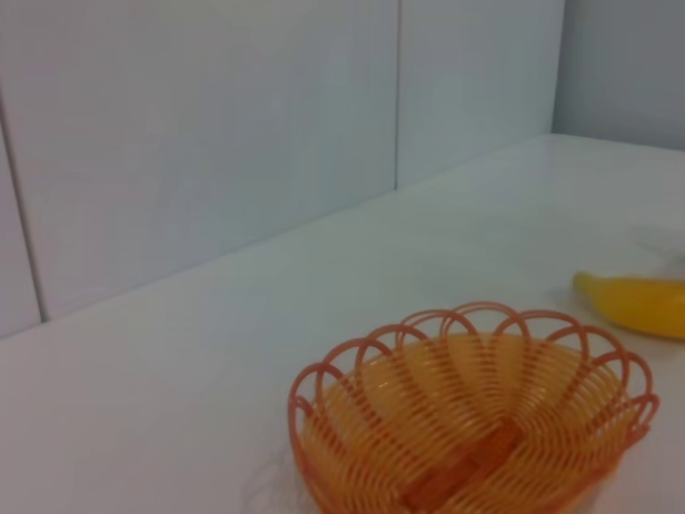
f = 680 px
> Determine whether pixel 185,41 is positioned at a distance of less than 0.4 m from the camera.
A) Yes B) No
B) No
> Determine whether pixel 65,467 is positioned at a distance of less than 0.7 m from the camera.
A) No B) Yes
B) Yes
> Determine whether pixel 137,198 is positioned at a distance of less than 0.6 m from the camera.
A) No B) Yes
B) Yes
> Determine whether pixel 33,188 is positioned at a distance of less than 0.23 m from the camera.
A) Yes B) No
B) No
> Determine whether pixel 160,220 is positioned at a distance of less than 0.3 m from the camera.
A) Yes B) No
B) No
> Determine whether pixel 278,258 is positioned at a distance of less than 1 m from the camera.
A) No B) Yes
B) Yes
